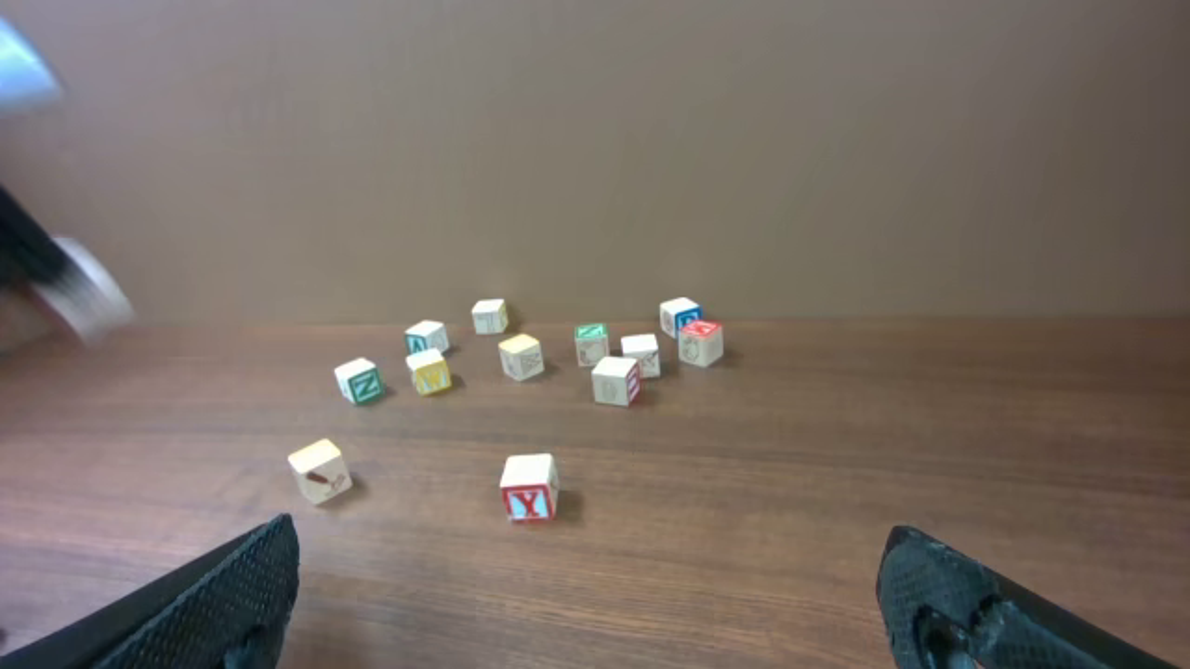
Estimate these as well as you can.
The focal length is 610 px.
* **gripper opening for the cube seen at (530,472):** 4 cm
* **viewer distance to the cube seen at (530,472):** 38 cm
